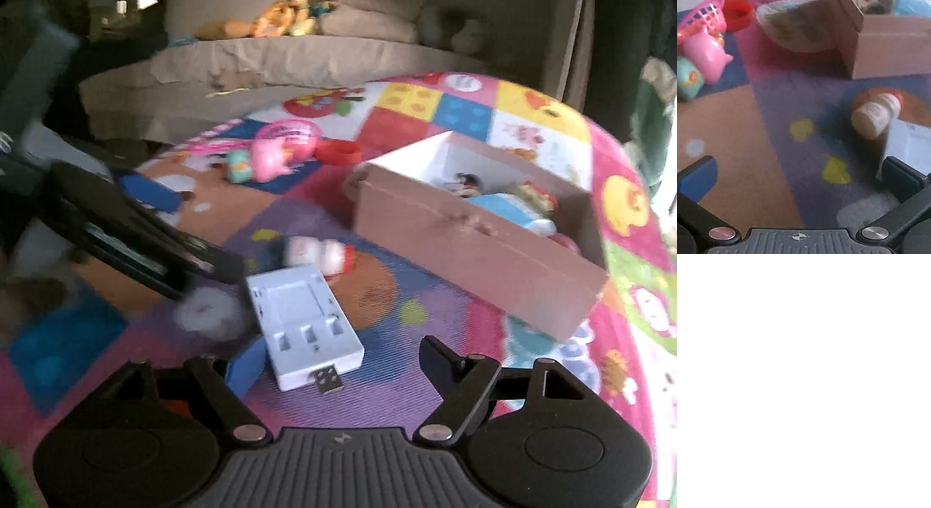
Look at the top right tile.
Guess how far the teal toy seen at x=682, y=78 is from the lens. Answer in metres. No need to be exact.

0.20

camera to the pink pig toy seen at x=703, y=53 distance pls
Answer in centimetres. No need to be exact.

21

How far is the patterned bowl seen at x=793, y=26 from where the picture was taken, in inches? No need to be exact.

12

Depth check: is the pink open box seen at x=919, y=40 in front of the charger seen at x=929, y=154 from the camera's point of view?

Nope.

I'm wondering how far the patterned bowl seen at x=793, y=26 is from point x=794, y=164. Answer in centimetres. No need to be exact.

19

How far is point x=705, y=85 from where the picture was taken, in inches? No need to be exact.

9

